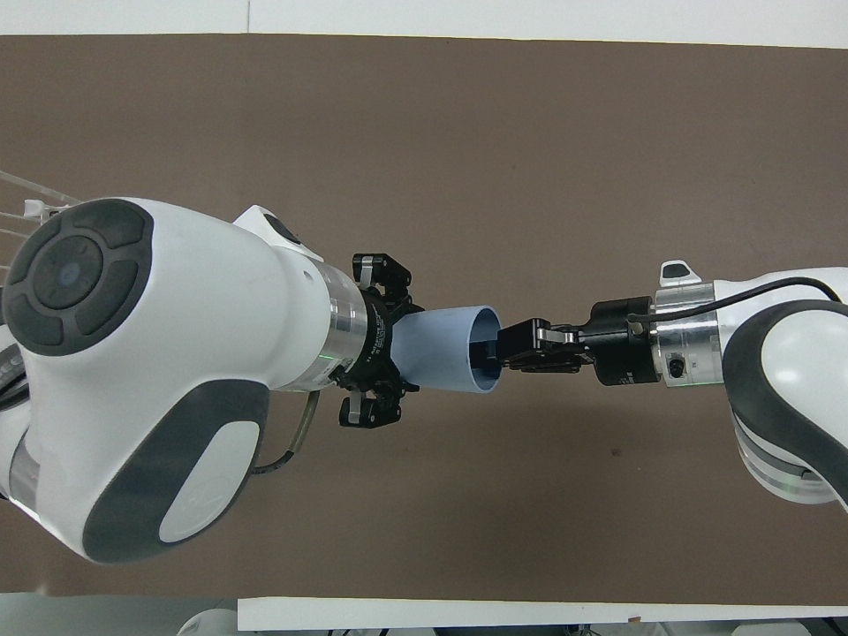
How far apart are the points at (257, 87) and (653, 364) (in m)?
0.723
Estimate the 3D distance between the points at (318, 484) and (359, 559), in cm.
11.7
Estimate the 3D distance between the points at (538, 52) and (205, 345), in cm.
75.4
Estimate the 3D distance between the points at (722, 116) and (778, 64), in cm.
11.4
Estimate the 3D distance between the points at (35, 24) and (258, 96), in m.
0.358
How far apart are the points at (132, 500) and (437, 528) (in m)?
0.591
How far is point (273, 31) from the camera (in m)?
0.884
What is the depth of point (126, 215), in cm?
25.2
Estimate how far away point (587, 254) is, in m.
0.862
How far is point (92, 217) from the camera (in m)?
0.251
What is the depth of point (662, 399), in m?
0.843
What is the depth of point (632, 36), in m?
0.886
